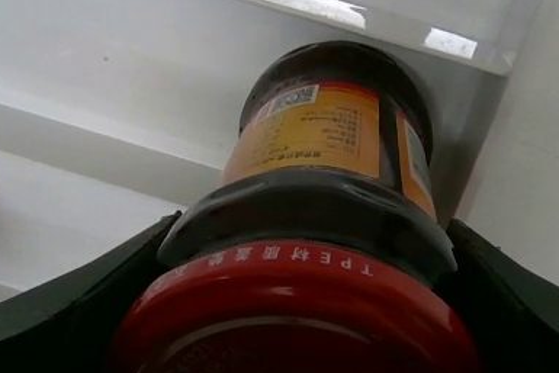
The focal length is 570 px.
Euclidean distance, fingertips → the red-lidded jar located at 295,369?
approximately 6.3 centimetres
